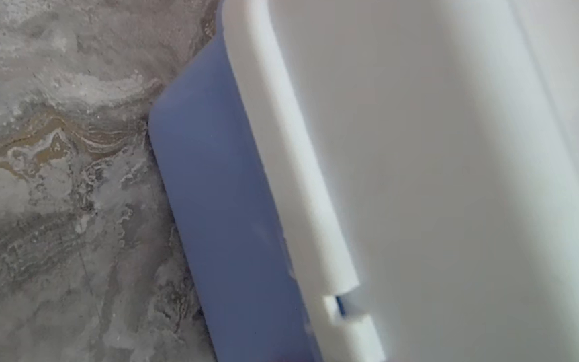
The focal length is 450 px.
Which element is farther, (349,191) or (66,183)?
(66,183)

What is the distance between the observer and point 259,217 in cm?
13.4

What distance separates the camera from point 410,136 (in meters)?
0.109

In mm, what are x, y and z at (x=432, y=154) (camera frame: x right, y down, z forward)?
(29, -5, 108)

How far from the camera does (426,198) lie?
0.361 ft

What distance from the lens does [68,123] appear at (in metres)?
0.160

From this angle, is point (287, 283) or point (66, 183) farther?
point (66, 183)

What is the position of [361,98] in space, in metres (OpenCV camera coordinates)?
(0.015, -0.018, 0.113)

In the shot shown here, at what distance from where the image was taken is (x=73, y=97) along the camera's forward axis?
16.4 centimetres

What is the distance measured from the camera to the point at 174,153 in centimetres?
16.5

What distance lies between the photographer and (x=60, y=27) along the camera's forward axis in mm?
167

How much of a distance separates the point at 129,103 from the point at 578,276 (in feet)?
0.496

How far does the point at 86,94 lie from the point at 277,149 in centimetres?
9.6

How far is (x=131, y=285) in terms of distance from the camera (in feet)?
0.536

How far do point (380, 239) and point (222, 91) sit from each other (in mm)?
59

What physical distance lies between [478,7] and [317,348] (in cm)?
8.0

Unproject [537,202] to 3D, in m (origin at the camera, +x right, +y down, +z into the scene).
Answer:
(0.046, 0.004, 0.102)

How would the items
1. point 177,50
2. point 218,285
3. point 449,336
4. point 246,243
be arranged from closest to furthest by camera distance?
point 449,336 → point 246,243 → point 218,285 → point 177,50

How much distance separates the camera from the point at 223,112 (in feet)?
0.452

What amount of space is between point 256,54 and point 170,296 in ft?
0.329

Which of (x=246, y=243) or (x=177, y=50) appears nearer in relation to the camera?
(x=246, y=243)

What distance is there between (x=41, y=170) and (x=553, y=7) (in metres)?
0.152

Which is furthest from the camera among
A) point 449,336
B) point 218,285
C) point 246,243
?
point 218,285
